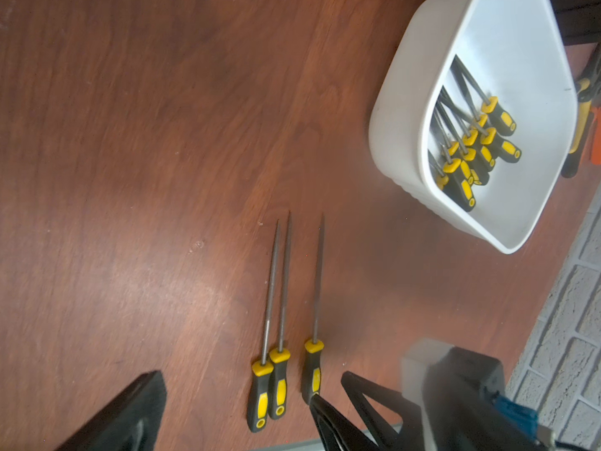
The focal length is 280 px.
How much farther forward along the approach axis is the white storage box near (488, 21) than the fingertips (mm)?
approximately 227 millimetres

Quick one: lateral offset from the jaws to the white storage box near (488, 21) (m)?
0.166 metres to the right

